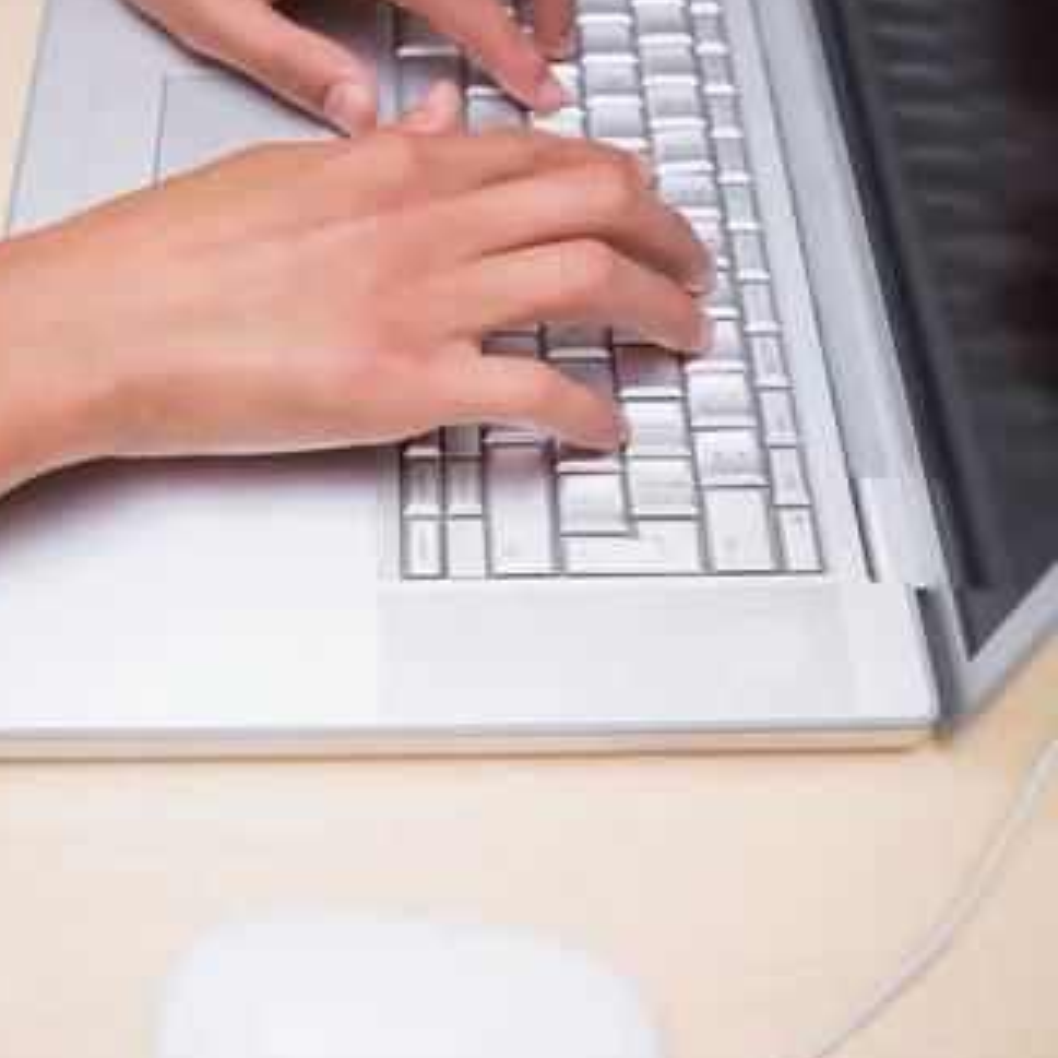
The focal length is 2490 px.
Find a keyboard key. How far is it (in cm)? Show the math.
Position in the image: (633, 551)
Endpoints: (565, 558), (696, 548)
Span in pixels = √((696 - 565)² + (558 - 548)²) = 131 px
Physical span ≈ 3.3 cm
Depth = focal length × physical span / span in pixels = 2490 × 3.3 / 131 = 62.7 cm
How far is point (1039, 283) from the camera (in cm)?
57.9
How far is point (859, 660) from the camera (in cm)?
60.4
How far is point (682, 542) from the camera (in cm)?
61.8
